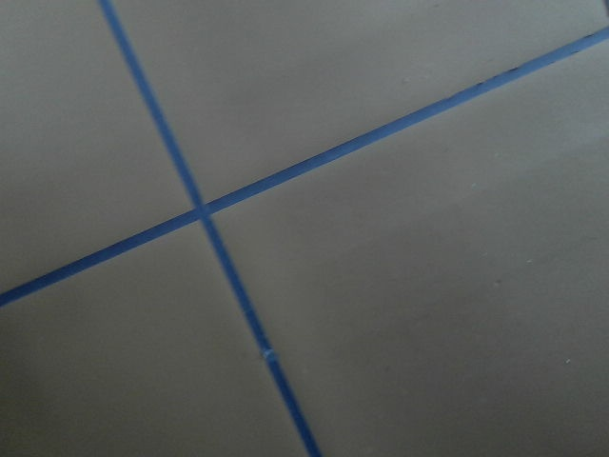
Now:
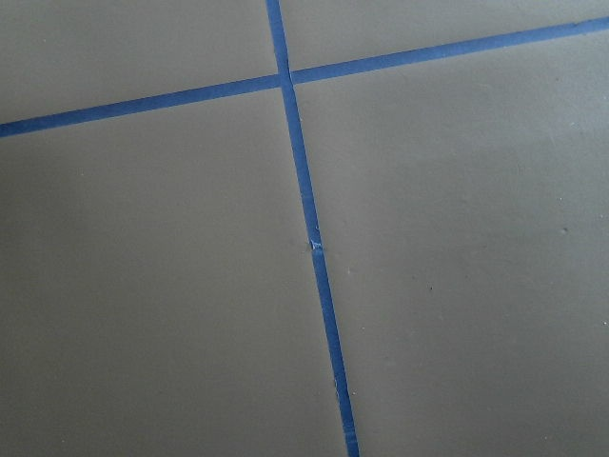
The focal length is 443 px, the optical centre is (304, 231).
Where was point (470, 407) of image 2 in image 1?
out of view
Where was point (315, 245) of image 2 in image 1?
[266, 353]
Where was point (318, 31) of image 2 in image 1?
[221, 165]
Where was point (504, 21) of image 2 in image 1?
[384, 113]
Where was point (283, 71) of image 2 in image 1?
[199, 205]
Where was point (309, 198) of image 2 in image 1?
[249, 312]
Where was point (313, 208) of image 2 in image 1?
[255, 320]
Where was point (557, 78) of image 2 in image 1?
[446, 149]
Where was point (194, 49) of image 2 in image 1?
[117, 207]
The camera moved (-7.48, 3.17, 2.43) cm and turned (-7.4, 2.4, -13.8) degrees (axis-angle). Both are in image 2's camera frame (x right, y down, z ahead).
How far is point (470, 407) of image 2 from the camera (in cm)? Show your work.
In image 1: out of view, so can't triangulate
Depth by eye ~ 37.9 cm
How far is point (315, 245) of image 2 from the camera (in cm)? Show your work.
In image 1: (266, 353)
Lens distortion: small
Corrected for the turn = (266, 353) rotated by (7.4, -2.4, 13.8) degrees = (228, 280)
Parallax in x = 228 - 315 = -87 px
Pixels from centre = 228 - 304 = -76 px
Depth = (focal length * move right - pixels from centre * move ahead) / parallax = (443 * (-7.48) - (-76) * 2.43) / (-87) = (-3313.64 - (-184.68)) / (-87) = -3128.96 / (-87) = 36.0 cm
